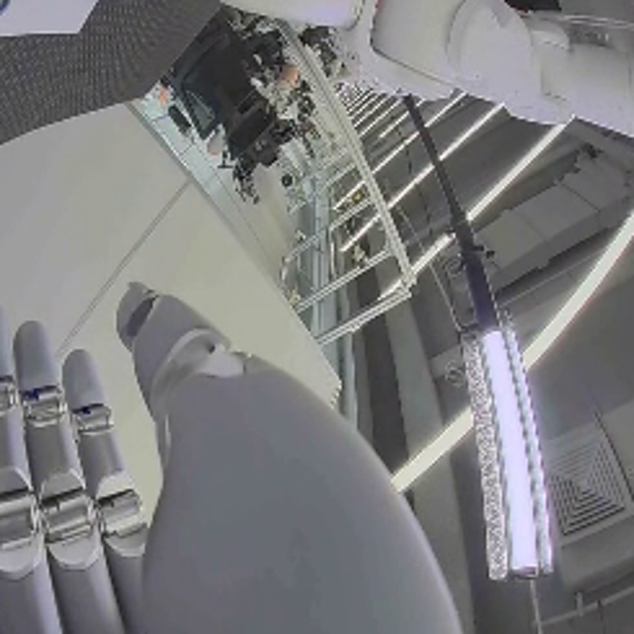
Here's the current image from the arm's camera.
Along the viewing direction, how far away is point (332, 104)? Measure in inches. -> Approx. 51 inches.
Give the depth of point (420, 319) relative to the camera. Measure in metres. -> Approx. 2.55 metres.
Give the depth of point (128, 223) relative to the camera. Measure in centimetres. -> Approx. 124 centimetres.
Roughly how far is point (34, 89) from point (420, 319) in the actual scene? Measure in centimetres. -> Approx. 248 centimetres.
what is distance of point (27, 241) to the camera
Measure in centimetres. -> Approx. 93 centimetres.
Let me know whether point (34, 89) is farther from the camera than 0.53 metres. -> No.
